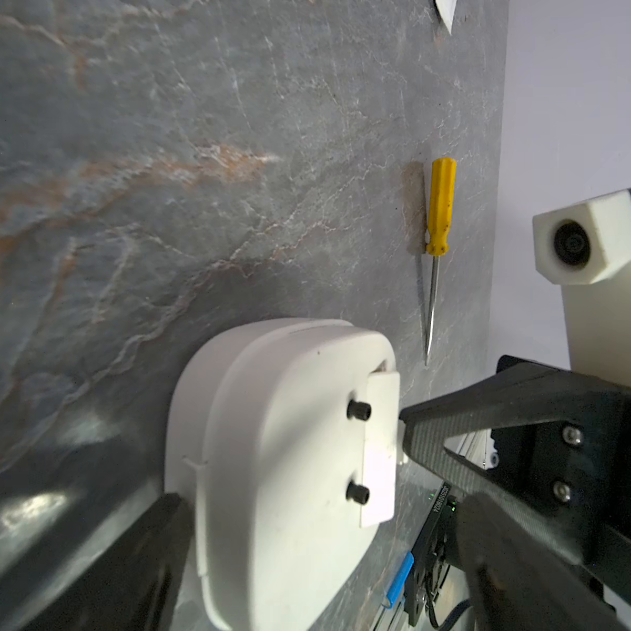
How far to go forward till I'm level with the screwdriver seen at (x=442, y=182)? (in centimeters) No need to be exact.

Roughly 21 cm ahead of the tips.

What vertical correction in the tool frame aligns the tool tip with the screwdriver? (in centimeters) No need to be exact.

Move 5 cm up.

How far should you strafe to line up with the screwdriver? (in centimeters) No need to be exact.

Approximately 9 cm right.

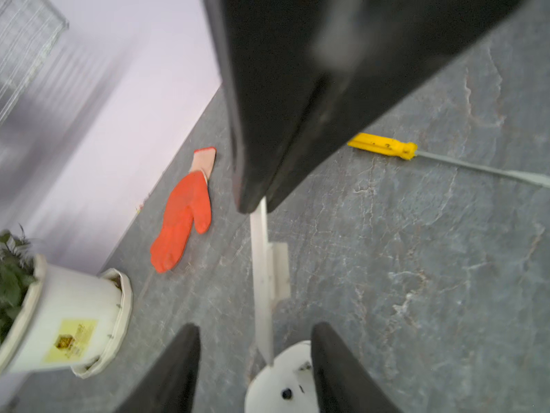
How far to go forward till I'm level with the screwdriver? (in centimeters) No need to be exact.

Roughly 18 cm ahead of the tips.

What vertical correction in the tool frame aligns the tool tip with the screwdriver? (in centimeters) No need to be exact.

Move 3 cm up.

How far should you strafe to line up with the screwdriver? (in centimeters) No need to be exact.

Approximately 14 cm right.

